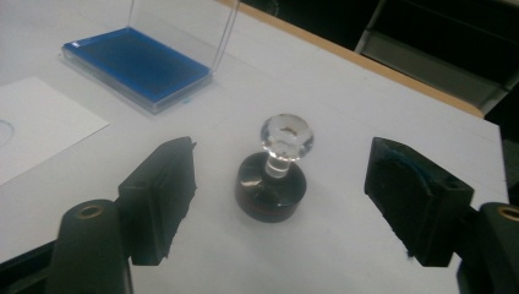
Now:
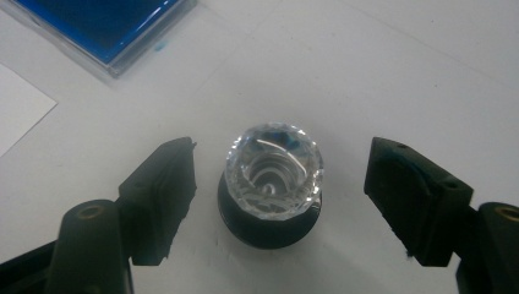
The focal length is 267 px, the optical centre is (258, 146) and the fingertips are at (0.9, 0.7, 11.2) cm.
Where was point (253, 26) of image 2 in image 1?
[251, 98]
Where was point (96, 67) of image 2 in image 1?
[141, 108]
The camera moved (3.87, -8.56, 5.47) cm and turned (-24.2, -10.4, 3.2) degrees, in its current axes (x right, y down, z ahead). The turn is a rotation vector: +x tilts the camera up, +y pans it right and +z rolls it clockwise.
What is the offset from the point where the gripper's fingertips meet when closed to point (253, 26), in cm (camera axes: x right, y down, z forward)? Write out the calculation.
In image 1: (251, 98)
Lens distortion: small
Corrected for the turn = (251, 98) rotated by (24.2, 10.4, -3.2) degrees = (297, -39)
Parallax in y = -39 - 26 = -65 px
Pixels from centre = -39 - 146 = -185 px
Depth = (focal length * move down - pixels from centre * move ahead) / parallax = (267 * (-8.56) - (-185) * 5.47) / (-65) = (-2285.52 - (-1011.95)) / (-65) = -1273.57 / (-65) = 19.6 cm
Right of the camera = (x - centre x) * depth / focal length = (253 - 258) * 19.6 / 267 = -0.4 cm
Down from the camera = (y - centre y) * depth / focal length = (26 - 146) * 19.6 / 267 = -8.8 cm
Offset = (right, down, depth) - fingertips = (-0.4, -8.8, 19.6) - (0.9, 0.7, 11.2) = (-1.3, -9.5, 8.4) cm
If I closed now, would that point be between the fingertips? no
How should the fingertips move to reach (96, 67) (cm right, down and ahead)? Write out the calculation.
In image 1: (141, 108)
Lens distortion: small
Corrected for the turn = (141, 108) rotated by (24.2, 10.4, -3.2) degrees = (177, -9)
Parallax in x = 177 - 96 = 81 px
Pixels from centre = 177 - 258 = -81 px
Depth = (focal length * move right - pixels from centre * move ahead) / parallax = (267 * 3.87 - (-81) * 5.47) / 81 = (1033.29 - (-443.07)) / 81 = 1476.36 / 81 = 18.2 cm
Right of the camera: about -11.3 cm
Down from the camera: about -5.4 cm
Offset = (right, down, depth) - fingertips = (-11.3, -5.4, 18.2) - (0.9, 0.7, 11.2) = (-12.2, -6.1, 7.0) cm
If I closed now, would that point be between the fingertips? no
